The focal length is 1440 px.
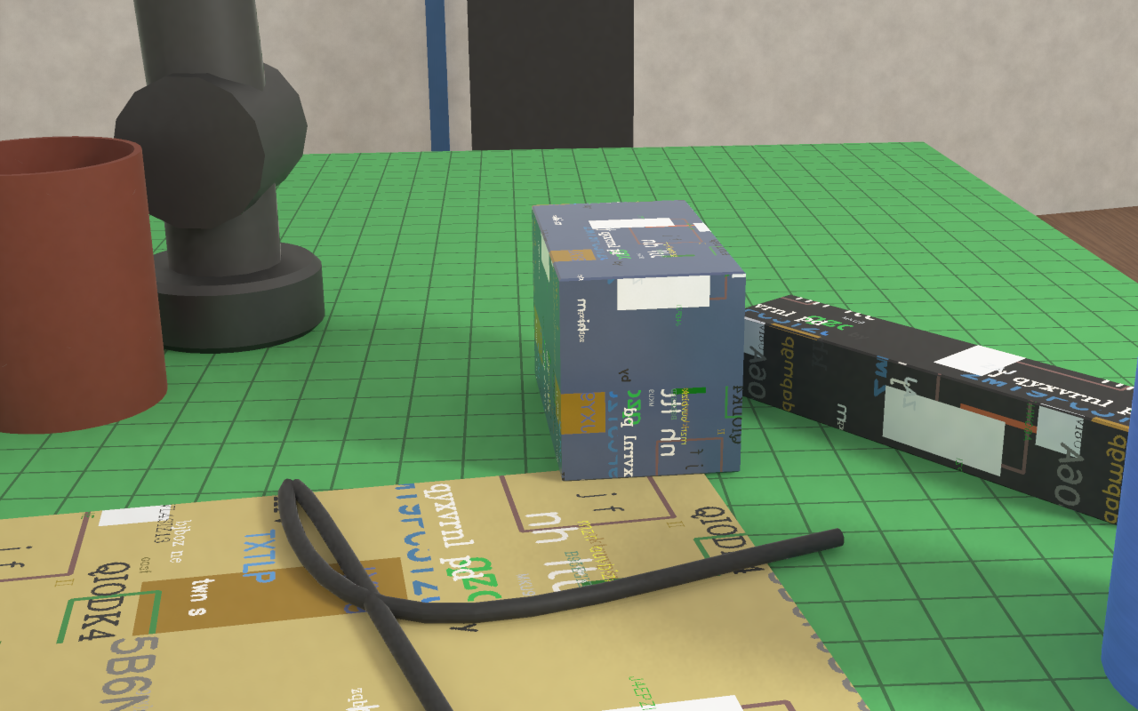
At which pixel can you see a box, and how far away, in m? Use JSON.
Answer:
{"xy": [637, 339], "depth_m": 0.544}

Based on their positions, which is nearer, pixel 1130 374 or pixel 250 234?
pixel 1130 374

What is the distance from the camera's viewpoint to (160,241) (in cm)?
93.0

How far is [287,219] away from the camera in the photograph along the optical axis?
0.982 meters

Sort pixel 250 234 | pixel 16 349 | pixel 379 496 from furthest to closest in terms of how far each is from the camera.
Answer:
pixel 250 234
pixel 16 349
pixel 379 496

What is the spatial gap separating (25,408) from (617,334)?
0.261 metres

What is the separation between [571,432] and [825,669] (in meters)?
0.159

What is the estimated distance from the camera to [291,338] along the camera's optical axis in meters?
0.728

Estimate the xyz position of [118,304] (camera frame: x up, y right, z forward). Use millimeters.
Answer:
(22, -193, 618)

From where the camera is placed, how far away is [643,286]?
21.16 inches

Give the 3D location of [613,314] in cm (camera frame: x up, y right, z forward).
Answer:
(1.5, 1.6, 54.0)

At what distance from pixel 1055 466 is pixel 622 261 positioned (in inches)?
7.03

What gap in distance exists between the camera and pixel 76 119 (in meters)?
2.944

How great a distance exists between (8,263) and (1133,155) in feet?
11.871

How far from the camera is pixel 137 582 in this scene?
0.486 metres

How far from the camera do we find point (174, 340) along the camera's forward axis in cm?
71.2

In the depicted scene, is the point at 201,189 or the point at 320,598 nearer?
the point at 320,598

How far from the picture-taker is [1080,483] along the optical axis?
0.527 m
